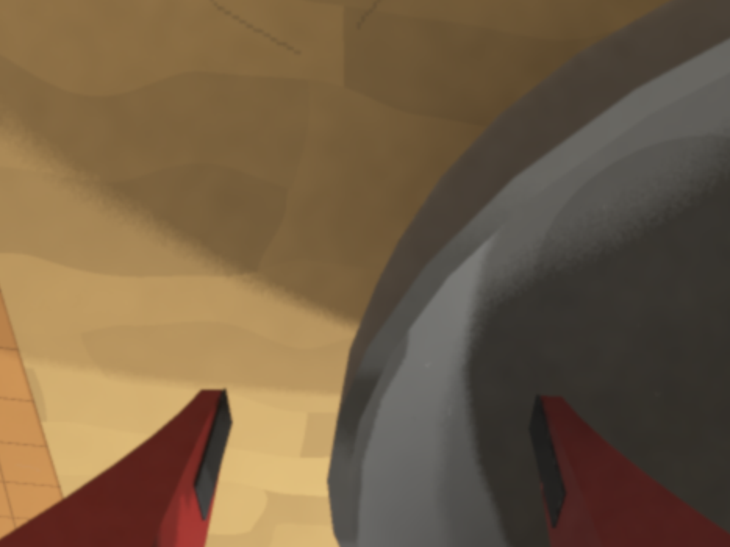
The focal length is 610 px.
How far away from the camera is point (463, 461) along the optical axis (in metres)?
0.142

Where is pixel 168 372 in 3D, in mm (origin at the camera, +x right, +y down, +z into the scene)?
(-52, 26, 165)

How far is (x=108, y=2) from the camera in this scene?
0.365 ft

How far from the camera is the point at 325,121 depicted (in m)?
0.124

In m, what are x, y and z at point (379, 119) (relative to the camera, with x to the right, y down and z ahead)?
(0.003, -0.031, 0.124)

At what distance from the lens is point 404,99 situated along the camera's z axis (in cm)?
12.2

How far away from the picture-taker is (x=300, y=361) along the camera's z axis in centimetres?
16.3

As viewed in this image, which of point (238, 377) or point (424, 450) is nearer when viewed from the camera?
point (424, 450)

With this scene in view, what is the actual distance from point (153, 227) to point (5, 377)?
68 mm

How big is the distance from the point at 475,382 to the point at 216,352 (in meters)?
0.067

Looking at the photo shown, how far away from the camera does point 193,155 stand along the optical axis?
12.8cm

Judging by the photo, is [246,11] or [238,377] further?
[238,377]

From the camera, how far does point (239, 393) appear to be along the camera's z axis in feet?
0.557

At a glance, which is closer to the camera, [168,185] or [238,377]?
[168,185]

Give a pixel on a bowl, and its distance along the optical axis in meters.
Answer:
(640,291), 0.145 meters

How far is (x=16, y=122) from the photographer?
12.4 cm

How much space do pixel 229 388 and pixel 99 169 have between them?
68mm

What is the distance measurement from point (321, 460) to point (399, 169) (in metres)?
0.099
